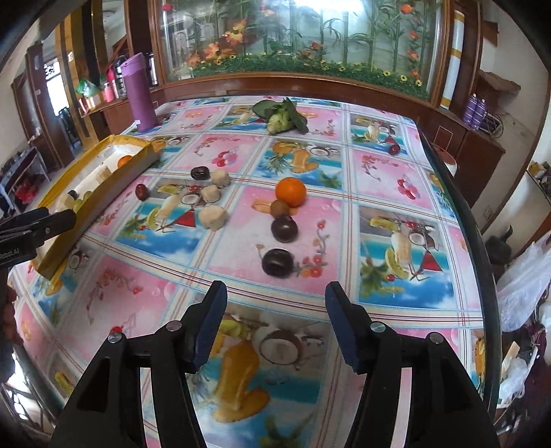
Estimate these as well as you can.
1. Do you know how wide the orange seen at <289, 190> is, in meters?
0.036 meters wide.
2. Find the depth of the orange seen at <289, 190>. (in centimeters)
That's 22.8 centimeters.
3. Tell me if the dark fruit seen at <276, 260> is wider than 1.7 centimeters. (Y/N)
Y
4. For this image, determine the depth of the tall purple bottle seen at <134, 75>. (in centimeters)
The camera is 32.5 centimeters from the tall purple bottle seen at <134, 75>.
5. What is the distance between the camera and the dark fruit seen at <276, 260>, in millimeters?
Estimated at 179 millimeters.
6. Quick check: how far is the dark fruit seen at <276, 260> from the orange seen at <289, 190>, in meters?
It's about 0.087 meters.
